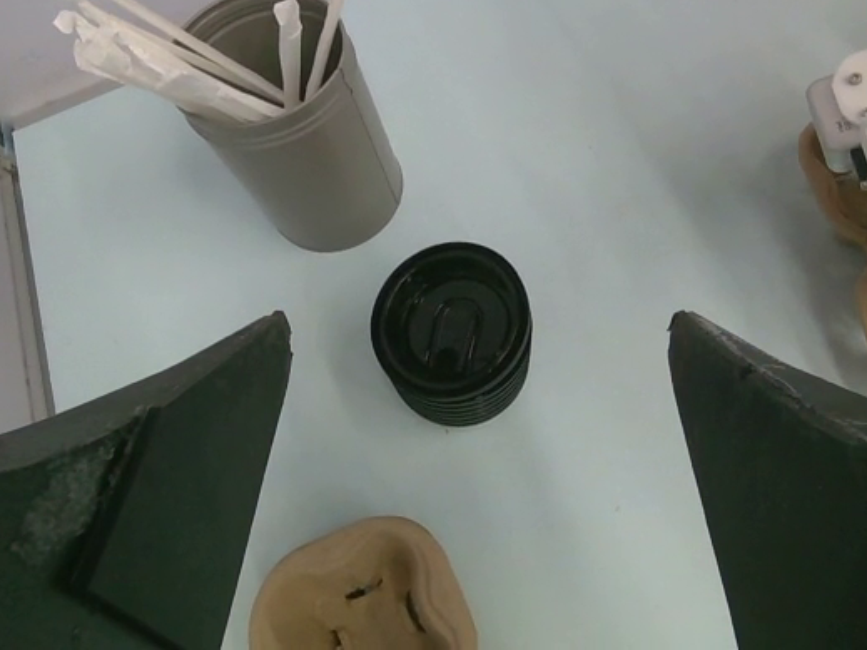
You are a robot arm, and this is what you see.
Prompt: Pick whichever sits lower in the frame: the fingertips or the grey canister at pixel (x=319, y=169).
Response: the fingertips

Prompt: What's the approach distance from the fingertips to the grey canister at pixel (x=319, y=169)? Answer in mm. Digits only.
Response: 211

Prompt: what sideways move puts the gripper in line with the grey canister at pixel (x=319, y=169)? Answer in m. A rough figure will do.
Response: left: 0.10

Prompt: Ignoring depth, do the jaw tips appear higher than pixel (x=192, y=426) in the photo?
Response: yes

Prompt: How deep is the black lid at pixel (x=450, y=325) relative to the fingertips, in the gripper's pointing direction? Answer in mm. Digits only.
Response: 123

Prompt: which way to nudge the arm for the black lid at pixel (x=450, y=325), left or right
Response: left

